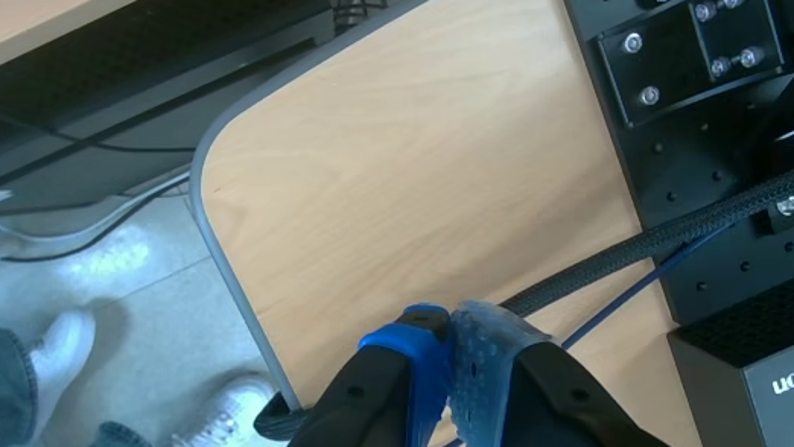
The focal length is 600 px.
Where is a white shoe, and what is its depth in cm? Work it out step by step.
Location: (58, 356)
Edges: (30, 354), (71, 380)
Span in the image = √((71 - 30)² + (380 - 354)²) = 49 px
True span ≈ 7.3 cm
Distance from the camera = focal length · true span / span in the image = 600 · 7.3 / 49 = 89.4 cm
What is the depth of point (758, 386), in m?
0.31
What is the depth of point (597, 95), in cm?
34.5
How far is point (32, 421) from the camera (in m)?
0.95
